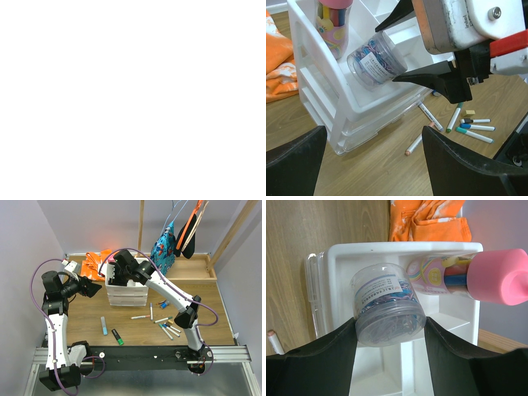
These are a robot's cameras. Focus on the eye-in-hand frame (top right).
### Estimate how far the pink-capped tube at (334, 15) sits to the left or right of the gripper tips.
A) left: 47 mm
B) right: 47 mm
A)

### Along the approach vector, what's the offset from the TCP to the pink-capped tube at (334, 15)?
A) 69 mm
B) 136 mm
B)

